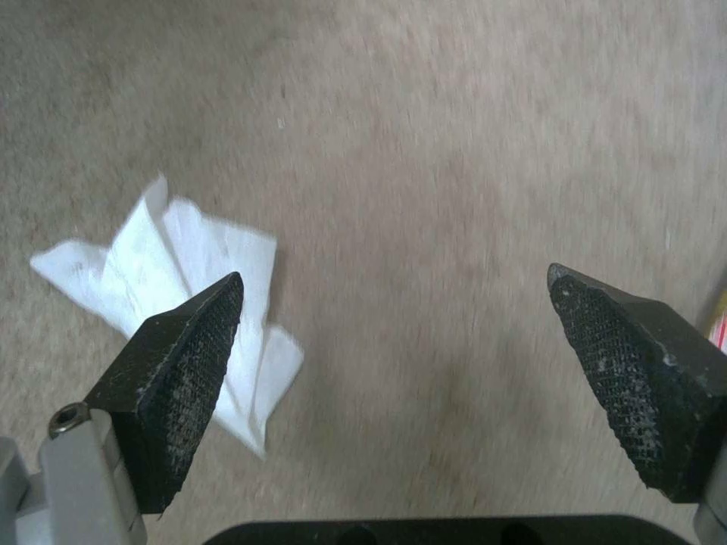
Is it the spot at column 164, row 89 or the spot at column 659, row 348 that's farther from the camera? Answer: the spot at column 164, row 89
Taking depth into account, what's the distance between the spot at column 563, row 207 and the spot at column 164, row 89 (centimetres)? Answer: 27.6 cm
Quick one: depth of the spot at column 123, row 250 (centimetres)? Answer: 20.0 cm
